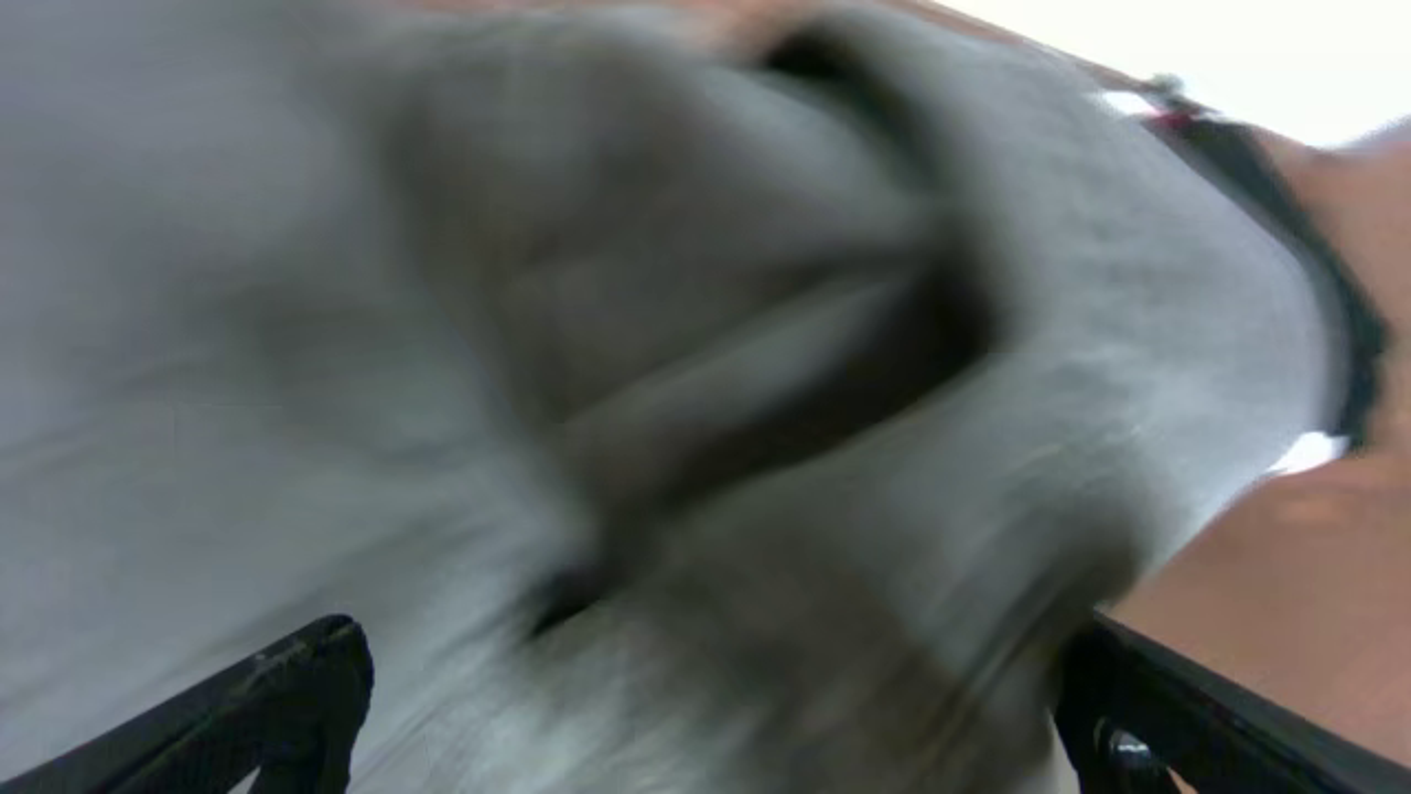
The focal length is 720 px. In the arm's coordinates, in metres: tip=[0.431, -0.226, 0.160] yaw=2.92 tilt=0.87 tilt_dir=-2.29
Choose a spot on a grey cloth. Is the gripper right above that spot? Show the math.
Grey cloth: at (433, 261)
Spot straight below the gripper: (466, 622)
Gap right in the image ≈ -0.024 m
Gap up in the image ≈ 0.117 m
Image right, in the arm's axes = (cos(yaw), sin(yaw)) = (cos(2.92), sin(2.92)) = (-0.976, 0.220)
Image up, in the arm's axes = (-sin(yaw), cos(yaw)) = (-0.220, -0.976)
Move = gap right × image right + gap up × image up = -0.024 × (-0.976, 0.220) + 0.117 × (-0.220, -0.976) = (-0.002, -0.119) m
Target = tip + move = (0.431, -0.226) + (-0.002, -0.119) = (0.429, -0.345) m
Length of the move = √((-0.002)² + (-0.119)²) = 0.119 m
Lined up (within 0.02 m)? 0.119 ≥ 0.02, so no
